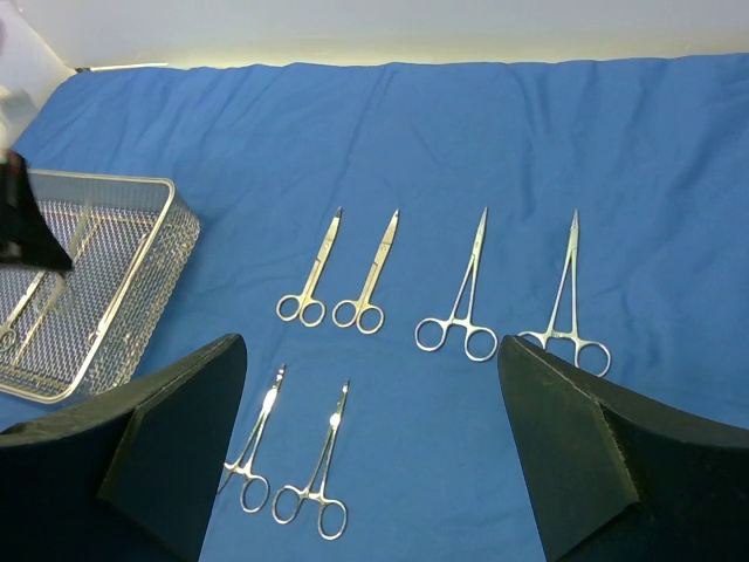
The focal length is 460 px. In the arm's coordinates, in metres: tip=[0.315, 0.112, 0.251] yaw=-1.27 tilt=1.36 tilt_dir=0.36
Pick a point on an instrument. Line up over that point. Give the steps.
Instrument: at (472, 272)
Spot straight below the gripper: (453, 447)
Offset right in the picture: about 0.030 m
Offset up in the picture: about 0.155 m
Picture right, in the arm's axes = (cos(yaw), sin(yaw)) = (cos(-1.27), sin(-1.27)) = (0.296, -0.955)
Picture up, in the arm's axes = (-sin(yaw), cos(yaw)) = (0.955, 0.296)
Move = offset right * picture right + offset up * picture up = 0.030 * (0.296, -0.955) + 0.155 * (0.955, 0.296) = (0.157, 0.017) m
Goal = tip + move = (0.315, 0.112) + (0.157, 0.017) = (0.472, 0.129) m
Length of the move = sqrt(0.157^2 + 0.017^2) = 0.158 m
Lined up to begin with (within 0.02 m)? 0.158 >= 0.02, so no
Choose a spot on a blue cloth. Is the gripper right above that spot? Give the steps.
Blue cloth: at (633, 143)
Spot straight below the gripper: (453, 447)
Offset right in the picture: about 0.199 m
Offset up in the picture: about 0.276 m
Picture right, in the arm's axes = (cos(yaw), sin(yaw)) = (cos(-1.27), sin(-1.27)) = (0.296, -0.955)
Picture up, in the arm's axes = (-sin(yaw), cos(yaw)) = (0.955, 0.296)
Move = offset right * picture right + offset up * picture up = 0.199 * (0.296, -0.955) + 0.276 * (0.955, 0.296) = (0.322, -0.108) m
Goal = tip + move = (0.315, 0.112) + (0.322, -0.108) = (0.637, 0.004) m
Length of the move = sqrt(0.322^2 + (-0.108)^2) = 0.340 m
Lined up (within 0.02 m)? 0.340 >= 0.02, so no
